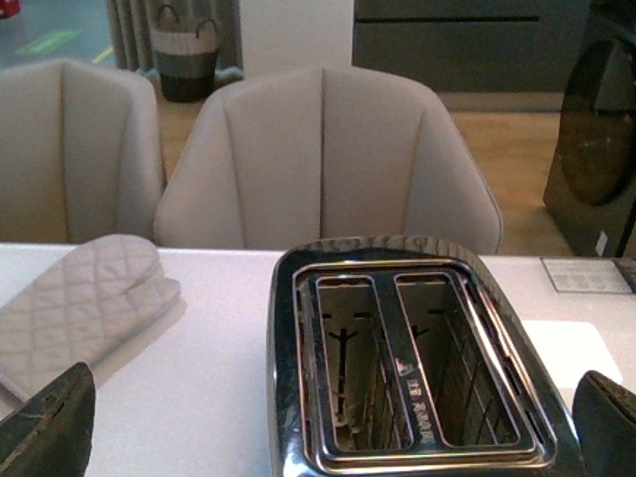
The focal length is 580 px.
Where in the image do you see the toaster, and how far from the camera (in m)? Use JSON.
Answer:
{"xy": [424, 411], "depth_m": 0.295}

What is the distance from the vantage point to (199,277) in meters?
0.719

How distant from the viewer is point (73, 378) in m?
0.090

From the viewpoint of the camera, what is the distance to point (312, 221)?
0.920 meters

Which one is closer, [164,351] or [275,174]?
[164,351]

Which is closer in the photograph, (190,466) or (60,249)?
(190,466)

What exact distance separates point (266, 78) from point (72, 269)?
40.9 cm

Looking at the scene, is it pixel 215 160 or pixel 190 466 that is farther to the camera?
pixel 215 160

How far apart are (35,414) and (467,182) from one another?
0.807 metres

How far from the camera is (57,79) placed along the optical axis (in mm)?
941

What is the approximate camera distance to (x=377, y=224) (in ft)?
2.993

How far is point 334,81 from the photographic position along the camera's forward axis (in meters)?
0.891

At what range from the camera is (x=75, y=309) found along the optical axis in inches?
24.02

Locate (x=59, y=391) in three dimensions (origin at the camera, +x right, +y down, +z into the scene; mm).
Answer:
(-39, 23, 85)

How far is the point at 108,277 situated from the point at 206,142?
275mm

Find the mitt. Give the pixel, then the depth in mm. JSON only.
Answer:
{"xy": [67, 310], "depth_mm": 607}

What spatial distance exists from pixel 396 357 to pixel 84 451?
0.254 meters

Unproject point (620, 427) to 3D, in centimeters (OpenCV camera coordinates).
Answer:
(4.5, 2.8, 8.8)

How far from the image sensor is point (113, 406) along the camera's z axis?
0.537 m
